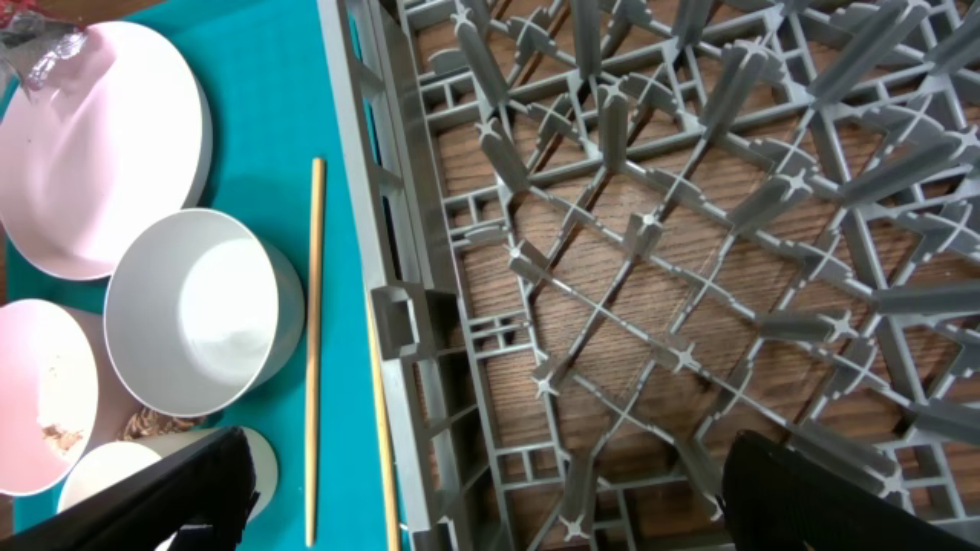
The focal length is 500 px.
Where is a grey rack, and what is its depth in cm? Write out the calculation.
Location: (383, 127)
Opposite edges: (365, 274), (911, 274)
Size in the image = 911 - 365 = 546 px
Physical size ~ 25.7 cm
Depth = focal length * physical size / size in the image = 500 * 25.7 / 546 = 23.5 cm
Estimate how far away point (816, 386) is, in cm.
25.1
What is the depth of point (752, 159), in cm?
26.4
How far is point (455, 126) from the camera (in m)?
0.312
